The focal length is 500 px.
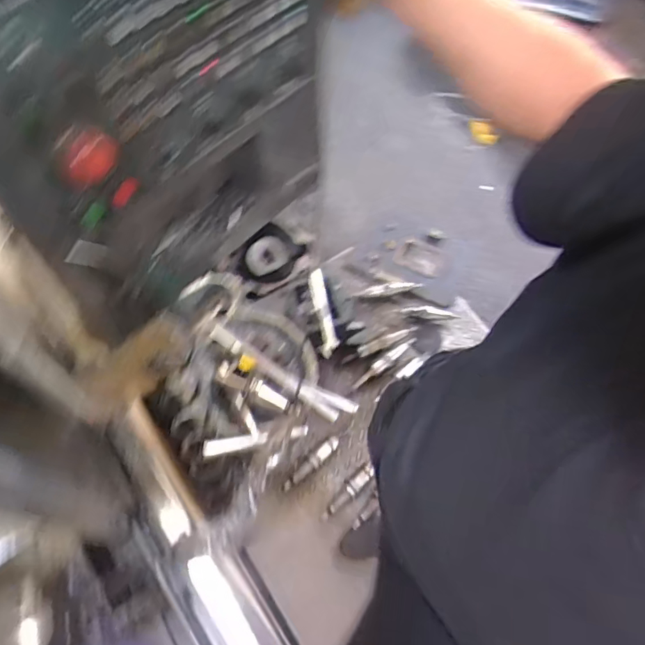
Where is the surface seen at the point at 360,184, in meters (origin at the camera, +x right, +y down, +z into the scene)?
(0.153, -0.550, 2.012)

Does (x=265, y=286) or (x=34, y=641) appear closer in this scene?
(x=34, y=641)

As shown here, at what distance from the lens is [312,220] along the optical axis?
198.3 cm

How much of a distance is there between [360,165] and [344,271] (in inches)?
24.51

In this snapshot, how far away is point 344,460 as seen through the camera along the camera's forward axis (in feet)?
4.47

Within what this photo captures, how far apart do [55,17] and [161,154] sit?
0.18 m

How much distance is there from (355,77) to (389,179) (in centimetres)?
44.0

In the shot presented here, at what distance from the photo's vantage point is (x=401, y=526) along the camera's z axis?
47.9cm

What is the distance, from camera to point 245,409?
1.08 meters

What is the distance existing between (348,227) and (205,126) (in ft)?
4.91

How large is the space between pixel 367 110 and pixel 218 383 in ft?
3.99

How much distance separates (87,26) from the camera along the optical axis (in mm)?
423

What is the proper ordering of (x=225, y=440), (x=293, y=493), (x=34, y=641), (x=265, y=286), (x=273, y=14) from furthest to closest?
(x=265, y=286), (x=293, y=493), (x=225, y=440), (x=273, y=14), (x=34, y=641)

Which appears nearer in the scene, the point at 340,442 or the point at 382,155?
the point at 340,442

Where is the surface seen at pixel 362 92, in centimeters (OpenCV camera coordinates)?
(14.2, -80.4, 177.2)

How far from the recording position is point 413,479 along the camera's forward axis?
48.8 centimetres

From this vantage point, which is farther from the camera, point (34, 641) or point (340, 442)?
point (340, 442)

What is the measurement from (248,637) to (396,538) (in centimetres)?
50.1

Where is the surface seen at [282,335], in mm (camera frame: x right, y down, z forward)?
(-94, 30, 1182)

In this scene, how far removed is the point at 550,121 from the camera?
19.35 inches

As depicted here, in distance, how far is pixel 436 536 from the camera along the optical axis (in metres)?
0.45

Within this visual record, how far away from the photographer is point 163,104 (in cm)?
53.0

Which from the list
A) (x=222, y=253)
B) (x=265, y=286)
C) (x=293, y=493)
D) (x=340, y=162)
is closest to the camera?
(x=222, y=253)
